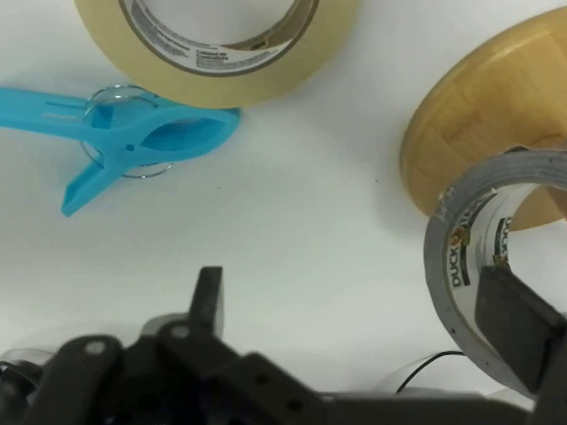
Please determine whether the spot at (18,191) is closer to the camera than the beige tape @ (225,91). No.
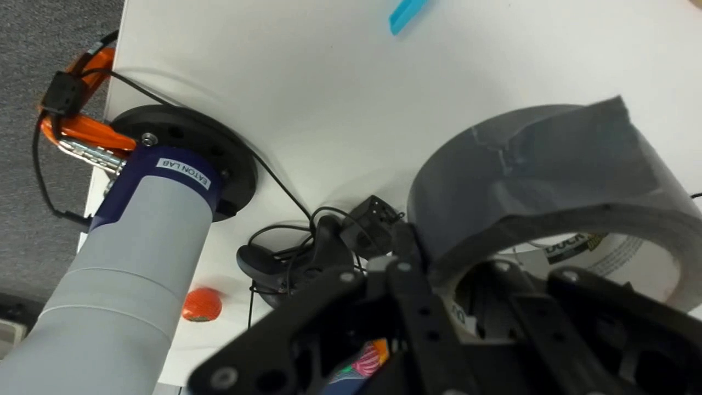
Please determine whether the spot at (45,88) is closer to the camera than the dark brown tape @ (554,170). No.
